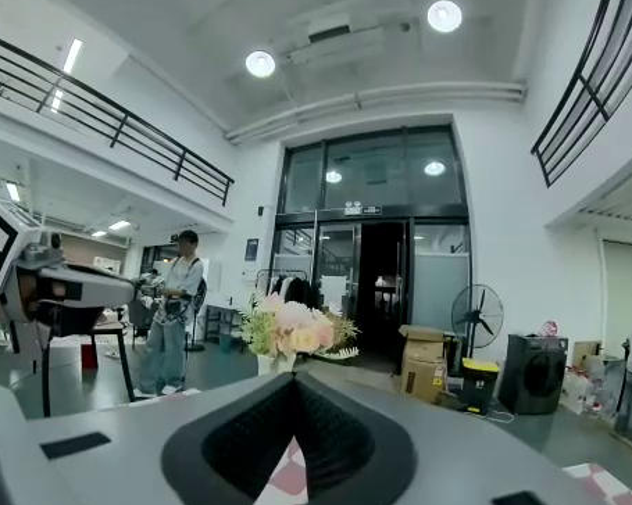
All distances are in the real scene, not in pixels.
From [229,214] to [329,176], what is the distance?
214.0 centimetres

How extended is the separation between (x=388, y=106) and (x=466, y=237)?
2.702m

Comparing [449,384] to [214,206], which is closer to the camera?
[449,384]

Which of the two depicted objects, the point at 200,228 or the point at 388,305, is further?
the point at 200,228

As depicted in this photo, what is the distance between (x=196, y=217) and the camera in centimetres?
345.6

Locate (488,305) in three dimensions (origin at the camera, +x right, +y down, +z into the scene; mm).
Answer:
(2161, 617, 2202)

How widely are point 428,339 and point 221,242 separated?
398.4 centimetres

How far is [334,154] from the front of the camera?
409.7 centimetres

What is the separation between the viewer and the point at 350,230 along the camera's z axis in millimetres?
3602

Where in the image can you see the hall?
(182,311)

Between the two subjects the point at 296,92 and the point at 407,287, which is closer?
the point at 407,287

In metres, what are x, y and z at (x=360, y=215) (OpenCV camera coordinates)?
(0.746, -0.621, 3.522)

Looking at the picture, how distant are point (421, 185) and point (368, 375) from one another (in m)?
3.108

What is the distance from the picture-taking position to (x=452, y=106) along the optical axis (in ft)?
10.097

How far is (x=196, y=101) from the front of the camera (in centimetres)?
324.3

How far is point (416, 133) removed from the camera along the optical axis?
3.574 meters

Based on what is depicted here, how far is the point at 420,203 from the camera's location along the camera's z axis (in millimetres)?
3266

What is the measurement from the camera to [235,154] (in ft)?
14.732
